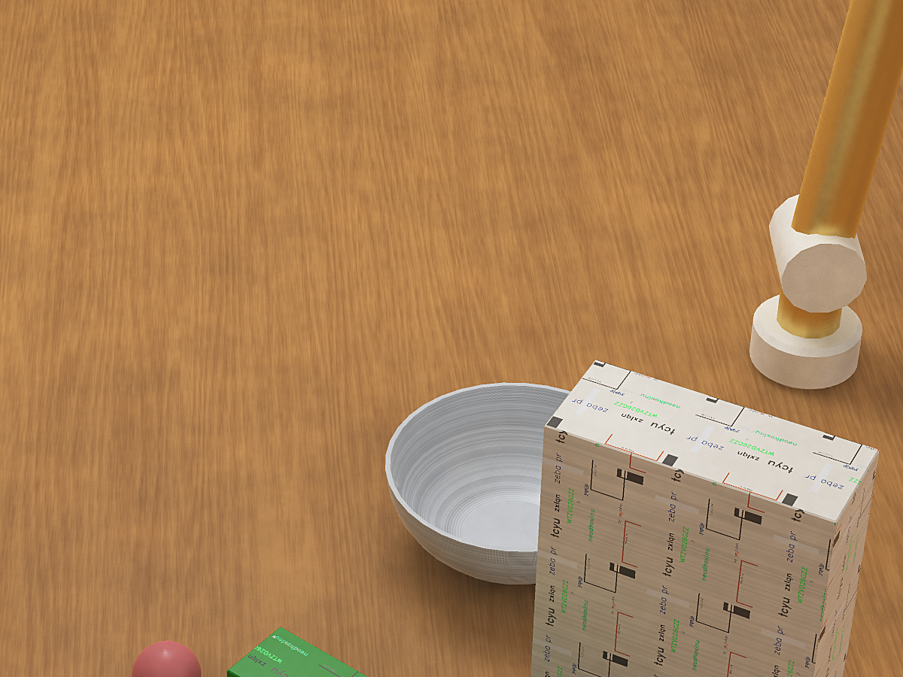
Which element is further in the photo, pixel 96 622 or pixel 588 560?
pixel 96 622

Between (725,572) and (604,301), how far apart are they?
0.496 m

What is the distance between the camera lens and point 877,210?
1.861 m

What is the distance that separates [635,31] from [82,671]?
2.777 feet

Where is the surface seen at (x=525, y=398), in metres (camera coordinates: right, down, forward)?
(0.047, 0.038, 1.587)

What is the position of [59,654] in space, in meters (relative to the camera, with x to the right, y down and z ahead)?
(-0.232, 0.187, 1.467)

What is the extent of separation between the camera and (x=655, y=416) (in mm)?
1301

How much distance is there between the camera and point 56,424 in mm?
1639

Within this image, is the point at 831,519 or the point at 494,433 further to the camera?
the point at 494,433

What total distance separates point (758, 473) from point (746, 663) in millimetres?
117

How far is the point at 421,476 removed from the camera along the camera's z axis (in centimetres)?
156.5

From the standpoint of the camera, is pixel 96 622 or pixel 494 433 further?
pixel 494 433

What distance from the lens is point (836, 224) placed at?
63.66 inches

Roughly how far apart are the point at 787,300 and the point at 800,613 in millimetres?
422

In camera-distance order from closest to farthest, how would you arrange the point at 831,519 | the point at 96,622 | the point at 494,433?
the point at 831,519 < the point at 96,622 < the point at 494,433

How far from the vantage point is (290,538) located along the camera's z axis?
155.3 centimetres

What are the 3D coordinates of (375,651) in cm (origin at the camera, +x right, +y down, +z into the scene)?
(-4.5, 18.6, 147.4)

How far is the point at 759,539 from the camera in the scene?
126.6 cm

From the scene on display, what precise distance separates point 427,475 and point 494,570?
116 mm

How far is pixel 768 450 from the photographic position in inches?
50.39

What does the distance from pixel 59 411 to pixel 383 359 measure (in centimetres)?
22.3

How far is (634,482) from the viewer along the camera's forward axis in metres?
1.285

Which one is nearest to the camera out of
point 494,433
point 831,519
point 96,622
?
point 831,519
